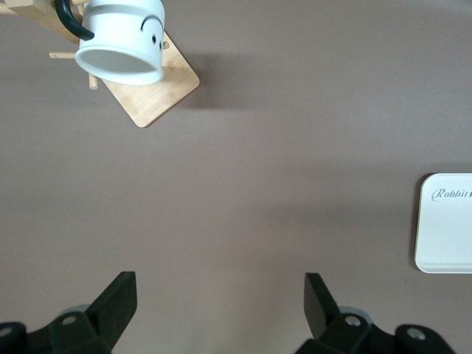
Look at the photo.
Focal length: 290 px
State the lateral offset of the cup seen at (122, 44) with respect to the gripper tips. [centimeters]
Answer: To be in line with the cup seen at (122, 44), the fingertips should slide 10.9 centimeters to the left.
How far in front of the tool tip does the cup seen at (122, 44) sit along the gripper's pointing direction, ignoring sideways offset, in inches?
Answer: In the gripper's forward direction, the gap from the tips to the cup seen at (122, 44) measures 5.6 inches.
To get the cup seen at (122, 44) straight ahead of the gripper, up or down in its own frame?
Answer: In gripper coordinates, pointing straight at the cup seen at (122, 44) requires the gripper to move up.
